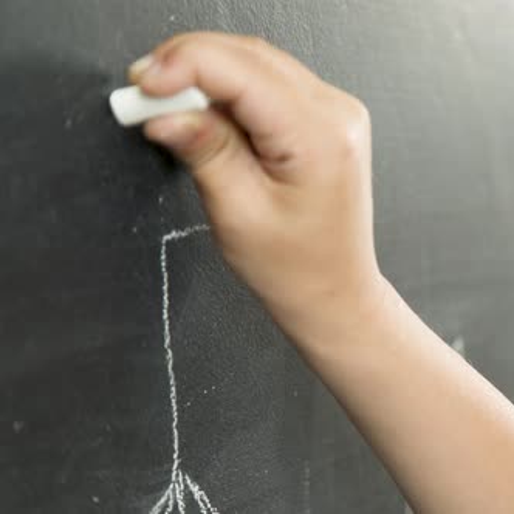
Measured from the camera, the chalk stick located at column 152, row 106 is 0.640 m away.
